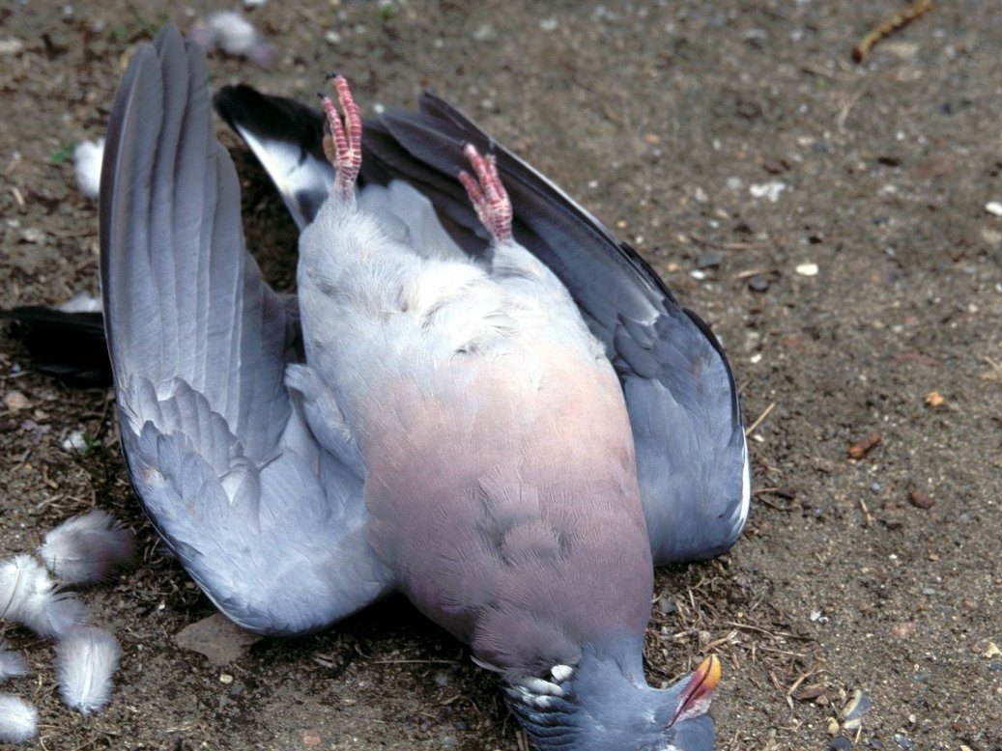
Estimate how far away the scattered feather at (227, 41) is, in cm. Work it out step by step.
Endpoints: (189, 33), (274, 53)
Actual size ≈ 34.8 cm
Size in pixels = √((274 − 189)² + (53 − 33)²) = 87 px
Focal length ≈ 1220 px
Distance from the camera = focal length × actual size ÷ size in pixels = 1220 × 34.8 ÷ 87 = 488.0 cm
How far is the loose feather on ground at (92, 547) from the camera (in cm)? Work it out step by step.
Endpoints: (48, 571), (125, 525)
Actual size ≈ 25.6 cm
Size in pixels = √((125 − 48)² + (571 − 525)²) = 90 px
Distance from the camera = focal length × actual size ÷ size in pixels = 1220 × 25.6 ÷ 90 = 347.0 cm
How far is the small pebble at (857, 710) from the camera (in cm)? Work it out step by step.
Endpoints: (865, 692), (843, 729)
Actual size ≈ 11.6 cm
Size in pixels = √((865 − 843)² + (729 − 692)²) = 43 px
Distance from the camera = focal length × actual size ÷ size in pixels = 1220 × 11.6 ÷ 43 = 329.1 cm
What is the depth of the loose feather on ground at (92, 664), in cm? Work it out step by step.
Endpoints: (84, 625), (84, 714)
Actual size ≈ 23.6 cm
Size in pixels = 714 − 625 = 89 px
Distance from the camera = focal length × actual size ÷ size in pixels = 1220 × 23.6 ÷ 89 = 323.5 cm
